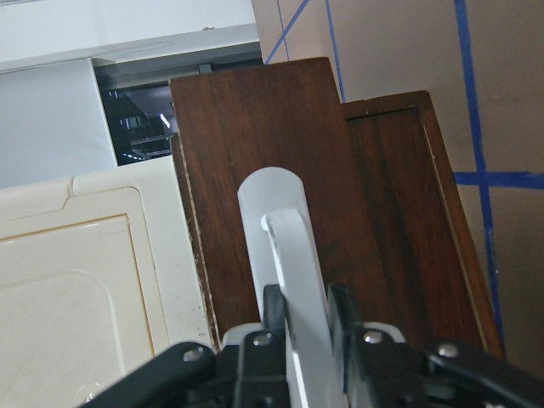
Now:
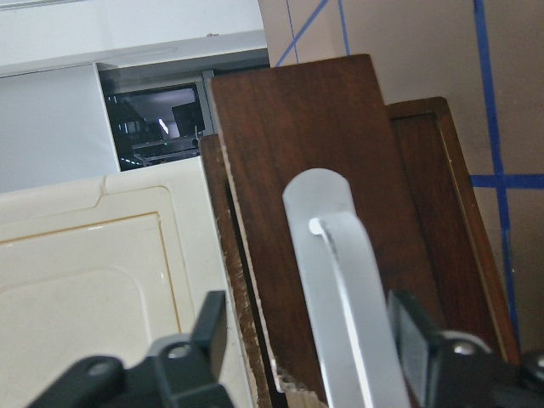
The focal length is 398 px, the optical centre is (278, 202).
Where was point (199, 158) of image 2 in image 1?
[171, 157]
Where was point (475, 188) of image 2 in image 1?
[459, 185]
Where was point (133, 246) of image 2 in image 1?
[101, 249]
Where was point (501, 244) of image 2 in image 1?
[484, 244]
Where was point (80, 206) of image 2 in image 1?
[46, 208]
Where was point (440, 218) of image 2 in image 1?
[422, 217]
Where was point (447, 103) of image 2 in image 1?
[430, 97]
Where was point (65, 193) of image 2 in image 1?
[30, 195]
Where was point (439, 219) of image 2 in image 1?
[420, 219]
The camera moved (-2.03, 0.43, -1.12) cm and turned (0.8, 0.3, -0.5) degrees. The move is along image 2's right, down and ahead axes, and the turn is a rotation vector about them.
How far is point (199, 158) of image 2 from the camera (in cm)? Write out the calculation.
Match in image 1: (171, 157)
Lens distortion: small
Without the rotation = (171, 157) rotated by (-0.8, -0.3, 0.5) degrees = (169, 162)
Shift in x = 169 - 199 = -30 px
Pixels from centre = 169 - 278 = -109 px
Depth = (focal length * move right - pixels from centre * move ahead) / shift = (398 * (-2.03) - (-109) * (-1.12)) / (-30) = (-807.94 - 122.08) / (-30) = -930.02 / (-30) = 31.0 cm
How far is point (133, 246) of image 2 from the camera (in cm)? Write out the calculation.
Match in image 1: (101, 249)
Lens distortion: small
Without the rotation = (101, 249) rotated by (-0.8, -0.3, 0.5) degrees = (98, 253)
Shift in x = 98 - 133 = -35 px
Pixels from centre = 98 - 278 = -180 px
Depth = (focal length * move right - pixels from centre * move ahead) / shift = (398 * (-2.03) - (-180) * (-1.12)) / (-35) = (-807.94 - 201.6) / (-35) = -1009.54 / (-35) = 28.8 cm
